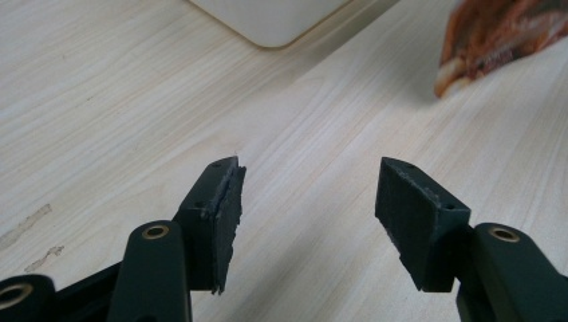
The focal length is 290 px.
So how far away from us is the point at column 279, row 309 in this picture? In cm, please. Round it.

14 centimeters

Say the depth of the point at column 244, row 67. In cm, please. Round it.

22 centimeters

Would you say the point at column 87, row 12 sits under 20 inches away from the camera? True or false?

True

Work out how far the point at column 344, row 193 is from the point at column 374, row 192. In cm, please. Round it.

2 centimeters

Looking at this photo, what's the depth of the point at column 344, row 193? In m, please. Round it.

0.17 meters

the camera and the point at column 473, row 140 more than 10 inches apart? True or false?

False

